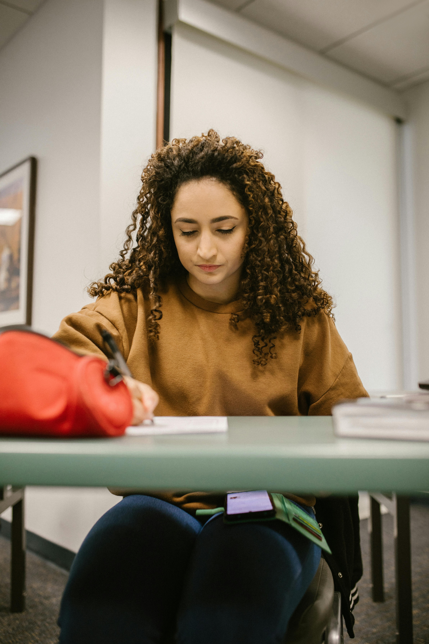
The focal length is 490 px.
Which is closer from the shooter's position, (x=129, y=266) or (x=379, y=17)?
(x=129, y=266)

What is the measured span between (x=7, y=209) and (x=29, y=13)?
0.97m

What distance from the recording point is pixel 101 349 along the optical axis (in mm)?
917

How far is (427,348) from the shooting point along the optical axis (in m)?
3.15

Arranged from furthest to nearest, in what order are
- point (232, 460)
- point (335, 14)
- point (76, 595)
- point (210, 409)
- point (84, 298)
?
point (335, 14) > point (84, 298) > point (210, 409) > point (76, 595) > point (232, 460)

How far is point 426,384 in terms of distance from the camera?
112 cm

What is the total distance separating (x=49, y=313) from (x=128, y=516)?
5.20 feet

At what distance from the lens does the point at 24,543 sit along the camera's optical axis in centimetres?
174

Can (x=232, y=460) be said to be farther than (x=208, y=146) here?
No

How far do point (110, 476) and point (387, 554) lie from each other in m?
2.20

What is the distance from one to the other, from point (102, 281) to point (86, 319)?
30 centimetres

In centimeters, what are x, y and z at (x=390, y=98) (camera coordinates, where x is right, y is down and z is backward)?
(112, -142, -313)

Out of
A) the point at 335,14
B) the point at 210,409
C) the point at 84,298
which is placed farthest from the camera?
the point at 335,14

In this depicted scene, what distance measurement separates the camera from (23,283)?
2.41 metres

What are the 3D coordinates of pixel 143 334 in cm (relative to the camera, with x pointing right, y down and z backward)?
(-15, 3, -106)

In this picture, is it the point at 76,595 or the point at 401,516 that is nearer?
the point at 76,595

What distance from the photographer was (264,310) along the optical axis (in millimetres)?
1084

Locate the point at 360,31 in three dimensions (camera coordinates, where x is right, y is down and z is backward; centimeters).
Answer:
(75, -149, -253)

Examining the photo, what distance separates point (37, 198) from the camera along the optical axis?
242 cm

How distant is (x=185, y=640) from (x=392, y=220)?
3.01 meters

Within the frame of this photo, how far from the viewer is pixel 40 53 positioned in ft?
7.96

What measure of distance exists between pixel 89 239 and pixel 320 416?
4.61 feet

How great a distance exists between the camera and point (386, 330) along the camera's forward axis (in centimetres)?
309
